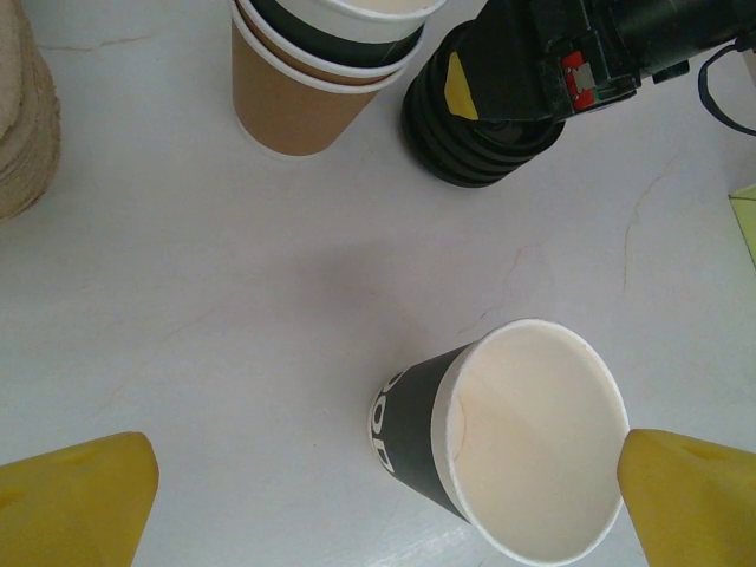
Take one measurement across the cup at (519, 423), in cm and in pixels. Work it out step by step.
Actual size ≈ 8.5 cm
Opposite edges: (457, 514), (580, 337)
Size in the image = √((580 - 457)² + (514 - 337)²) = 216 px
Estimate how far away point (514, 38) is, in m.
0.200
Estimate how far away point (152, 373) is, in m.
0.224
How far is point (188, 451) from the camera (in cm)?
22.2
